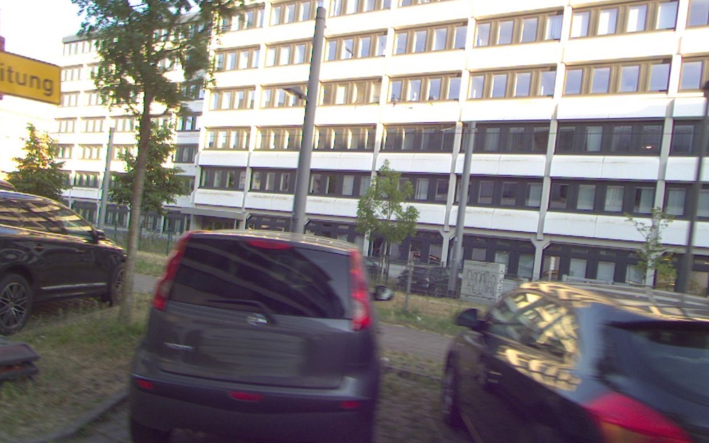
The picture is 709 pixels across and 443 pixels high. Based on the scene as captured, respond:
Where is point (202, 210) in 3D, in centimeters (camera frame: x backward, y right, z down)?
(-4661, -1226, -74)

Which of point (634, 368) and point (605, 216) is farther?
point (605, 216)

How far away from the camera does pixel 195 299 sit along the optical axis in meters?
3.52

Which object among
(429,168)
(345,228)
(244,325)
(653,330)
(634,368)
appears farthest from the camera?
(345,228)

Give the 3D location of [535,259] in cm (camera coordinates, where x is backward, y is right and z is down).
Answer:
(-3171, 1050, 211)

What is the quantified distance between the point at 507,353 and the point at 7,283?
19.9ft

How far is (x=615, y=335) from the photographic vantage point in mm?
2456

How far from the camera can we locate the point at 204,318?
3.44m

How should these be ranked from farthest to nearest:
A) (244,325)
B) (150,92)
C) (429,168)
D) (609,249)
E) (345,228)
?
(345,228) → (429,168) → (609,249) → (150,92) → (244,325)

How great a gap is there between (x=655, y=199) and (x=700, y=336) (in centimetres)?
2986

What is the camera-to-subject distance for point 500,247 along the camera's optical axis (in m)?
33.2

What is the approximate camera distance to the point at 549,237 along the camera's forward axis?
31.4 meters

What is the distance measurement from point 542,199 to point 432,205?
7201 mm

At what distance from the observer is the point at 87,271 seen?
8.61 metres

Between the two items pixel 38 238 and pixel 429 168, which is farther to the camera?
pixel 429 168

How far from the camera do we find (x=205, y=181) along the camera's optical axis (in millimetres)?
52335

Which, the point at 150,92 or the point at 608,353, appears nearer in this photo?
the point at 608,353

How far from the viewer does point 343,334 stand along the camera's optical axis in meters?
3.45

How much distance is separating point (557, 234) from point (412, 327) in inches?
905

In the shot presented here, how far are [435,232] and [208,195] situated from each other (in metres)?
21.3

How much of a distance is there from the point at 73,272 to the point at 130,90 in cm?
264

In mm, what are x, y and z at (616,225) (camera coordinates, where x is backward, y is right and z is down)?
(-29125, 14016, 160)

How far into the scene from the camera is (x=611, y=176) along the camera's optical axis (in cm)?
2963
